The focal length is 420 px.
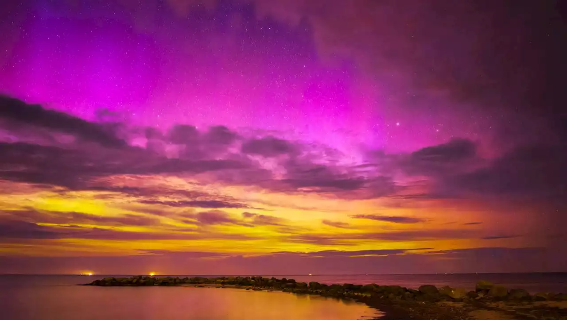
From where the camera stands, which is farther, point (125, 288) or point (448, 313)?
point (125, 288)

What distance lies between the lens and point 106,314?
1248 inches

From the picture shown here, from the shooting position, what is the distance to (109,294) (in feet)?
174

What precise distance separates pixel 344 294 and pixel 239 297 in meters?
11.3

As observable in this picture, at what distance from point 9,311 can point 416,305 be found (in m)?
33.5

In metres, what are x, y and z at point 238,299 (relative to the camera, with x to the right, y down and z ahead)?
(-4.47, 13.87, 41.62)

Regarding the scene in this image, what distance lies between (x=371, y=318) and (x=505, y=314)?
8397mm

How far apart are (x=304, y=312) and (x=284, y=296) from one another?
49.2 feet

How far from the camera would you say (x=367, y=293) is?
44250 millimetres

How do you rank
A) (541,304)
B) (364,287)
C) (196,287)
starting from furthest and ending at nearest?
1. (196,287)
2. (364,287)
3. (541,304)

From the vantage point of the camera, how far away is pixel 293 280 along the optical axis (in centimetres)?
6731

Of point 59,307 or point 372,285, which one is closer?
point 59,307

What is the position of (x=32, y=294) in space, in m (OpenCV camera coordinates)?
(-35.76, 19.13, 59.66)

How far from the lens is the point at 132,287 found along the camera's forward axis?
246 feet

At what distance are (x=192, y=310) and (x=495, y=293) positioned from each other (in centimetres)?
2509

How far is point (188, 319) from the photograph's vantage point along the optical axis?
2761cm

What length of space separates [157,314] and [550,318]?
83.7 ft

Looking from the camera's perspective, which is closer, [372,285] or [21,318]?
[21,318]

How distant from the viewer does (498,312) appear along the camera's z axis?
26.4 metres

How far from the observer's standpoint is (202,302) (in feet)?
129

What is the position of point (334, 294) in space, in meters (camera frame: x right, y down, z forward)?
(5.57, 14.78, 45.94)

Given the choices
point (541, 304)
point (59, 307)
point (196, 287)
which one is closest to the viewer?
point (541, 304)

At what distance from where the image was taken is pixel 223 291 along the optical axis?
54.2 metres
